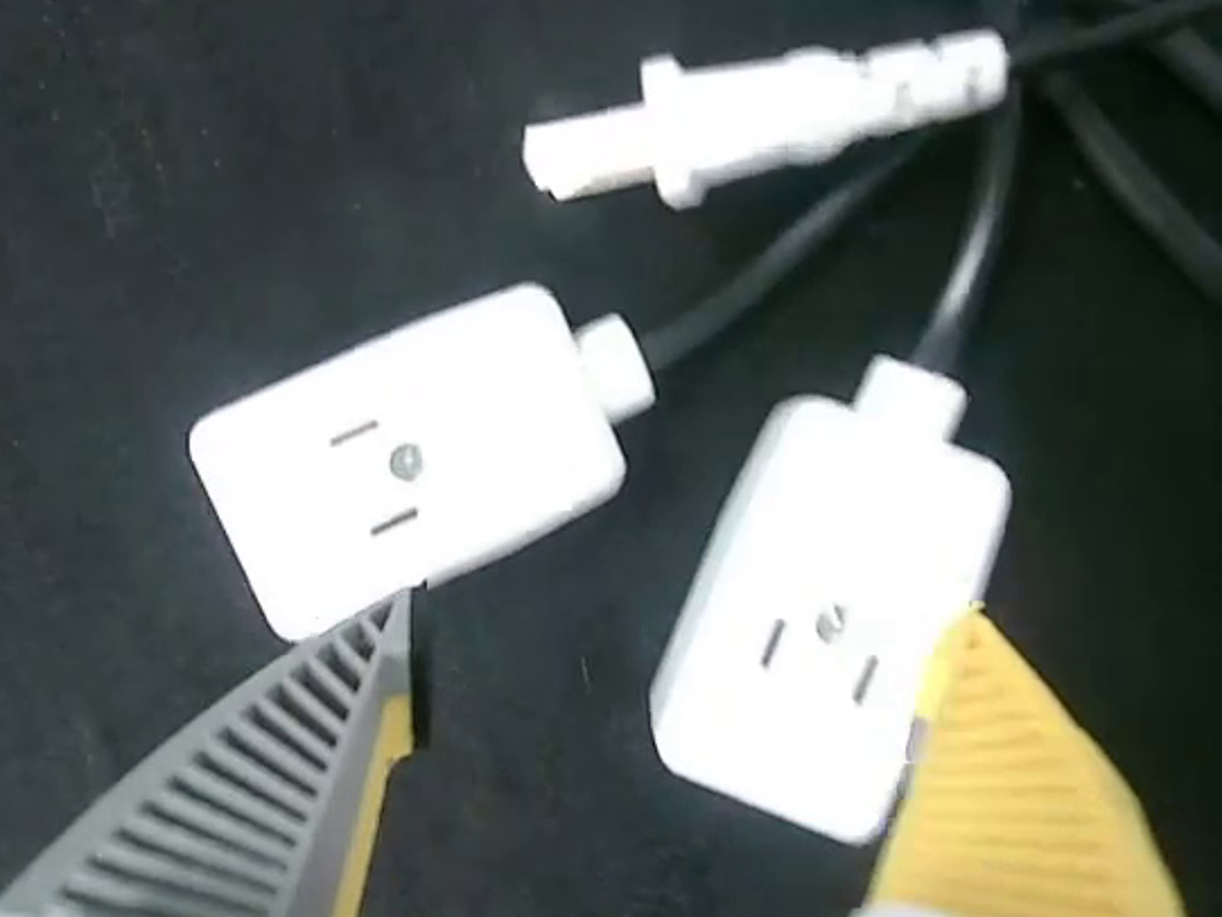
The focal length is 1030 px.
| the white corded connector at <708, 125> range from camera | 5 inches |
| the plug at <857, 529> distance to camera | 5 inches |
| length (the plug at <857, 529>) | 2 inches |
